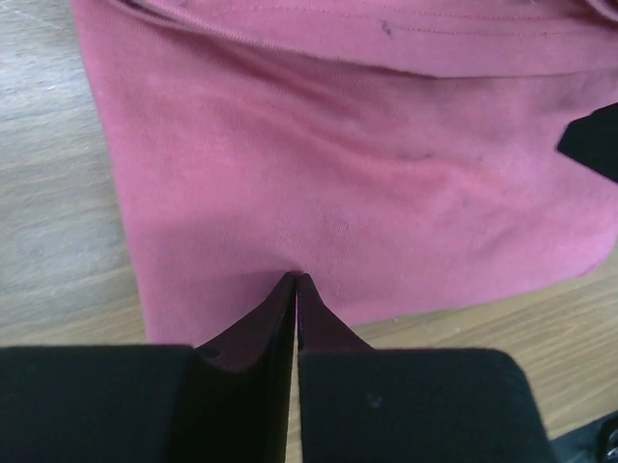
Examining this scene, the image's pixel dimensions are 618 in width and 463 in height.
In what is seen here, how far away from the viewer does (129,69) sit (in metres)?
0.12

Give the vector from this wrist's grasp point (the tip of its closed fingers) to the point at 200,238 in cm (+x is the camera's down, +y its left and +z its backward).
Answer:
(-1.6, 3.8, 0.0)

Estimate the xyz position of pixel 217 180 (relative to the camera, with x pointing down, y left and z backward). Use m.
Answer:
(-0.021, 0.036, -0.144)

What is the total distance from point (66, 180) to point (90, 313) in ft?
0.18

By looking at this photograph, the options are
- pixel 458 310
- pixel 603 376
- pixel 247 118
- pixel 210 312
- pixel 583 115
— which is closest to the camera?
pixel 247 118

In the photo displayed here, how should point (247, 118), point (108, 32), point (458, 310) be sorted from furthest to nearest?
point (458, 310)
point (247, 118)
point (108, 32)

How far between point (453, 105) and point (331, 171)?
61mm

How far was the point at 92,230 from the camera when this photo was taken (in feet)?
0.47

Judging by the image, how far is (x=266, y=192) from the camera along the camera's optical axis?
0.495ft

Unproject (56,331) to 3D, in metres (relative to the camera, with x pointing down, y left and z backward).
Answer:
(0.039, 0.104, -0.153)

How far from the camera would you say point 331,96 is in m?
0.14

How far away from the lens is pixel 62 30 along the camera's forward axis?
0.12m

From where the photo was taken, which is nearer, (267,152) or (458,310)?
(267,152)

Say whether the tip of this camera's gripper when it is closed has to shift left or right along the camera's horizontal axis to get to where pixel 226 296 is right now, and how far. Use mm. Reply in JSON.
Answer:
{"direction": "left", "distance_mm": 31}

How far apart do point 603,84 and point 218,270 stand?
0.660 ft

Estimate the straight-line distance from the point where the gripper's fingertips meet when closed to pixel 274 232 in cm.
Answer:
2.2

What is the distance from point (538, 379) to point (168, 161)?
0.947ft

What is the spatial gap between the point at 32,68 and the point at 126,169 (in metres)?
0.04

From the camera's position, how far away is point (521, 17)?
0.16 meters

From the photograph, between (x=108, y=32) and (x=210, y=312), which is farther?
(x=210, y=312)

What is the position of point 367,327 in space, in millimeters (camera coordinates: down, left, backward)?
(48, -30, -202)

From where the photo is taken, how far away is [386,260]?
0.18 m

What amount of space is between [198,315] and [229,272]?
0.02 metres

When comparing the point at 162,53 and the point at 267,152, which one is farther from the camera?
the point at 267,152

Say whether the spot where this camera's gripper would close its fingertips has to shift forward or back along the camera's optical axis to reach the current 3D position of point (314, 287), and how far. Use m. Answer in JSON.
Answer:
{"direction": "back", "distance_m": 0.024}

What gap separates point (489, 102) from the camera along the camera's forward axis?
16.7cm

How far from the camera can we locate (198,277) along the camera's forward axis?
0.15m
